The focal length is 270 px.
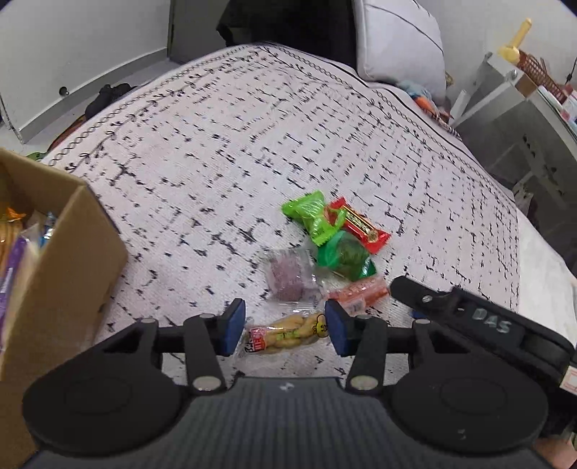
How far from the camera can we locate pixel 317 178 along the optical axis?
285 mm

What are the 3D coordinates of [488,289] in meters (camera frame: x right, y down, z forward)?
(0.257, 0.062, 0.266)

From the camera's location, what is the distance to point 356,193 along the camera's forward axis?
0.296 m

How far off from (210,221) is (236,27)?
17.21 inches

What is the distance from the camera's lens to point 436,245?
0.280m

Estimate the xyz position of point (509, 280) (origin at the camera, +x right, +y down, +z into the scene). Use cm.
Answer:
(32.6, 5.8, 29.0)

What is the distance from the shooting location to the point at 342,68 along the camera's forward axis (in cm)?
41.9

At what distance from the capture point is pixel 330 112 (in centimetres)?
36.1

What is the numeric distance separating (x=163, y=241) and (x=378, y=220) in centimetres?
21.8

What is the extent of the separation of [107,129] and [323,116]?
0.290 metres

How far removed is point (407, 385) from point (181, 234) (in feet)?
0.687

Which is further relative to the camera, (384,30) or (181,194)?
(384,30)

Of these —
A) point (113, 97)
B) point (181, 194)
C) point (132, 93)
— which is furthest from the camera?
point (113, 97)

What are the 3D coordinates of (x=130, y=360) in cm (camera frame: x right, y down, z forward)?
(-4.4, 3.4, 6.2)

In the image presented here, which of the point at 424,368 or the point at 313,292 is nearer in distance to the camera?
the point at 424,368

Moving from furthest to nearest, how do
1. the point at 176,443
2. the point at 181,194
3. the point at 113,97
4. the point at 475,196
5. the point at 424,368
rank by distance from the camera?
the point at 113,97 > the point at 475,196 > the point at 181,194 > the point at 424,368 > the point at 176,443

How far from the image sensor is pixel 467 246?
0.949 ft

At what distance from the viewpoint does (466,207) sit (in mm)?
330

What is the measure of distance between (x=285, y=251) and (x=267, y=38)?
46.3cm

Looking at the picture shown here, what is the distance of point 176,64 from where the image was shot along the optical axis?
1.145 metres

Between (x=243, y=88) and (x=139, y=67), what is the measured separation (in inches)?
47.45

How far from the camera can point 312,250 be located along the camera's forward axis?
0.248 m

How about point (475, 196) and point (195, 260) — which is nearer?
point (195, 260)
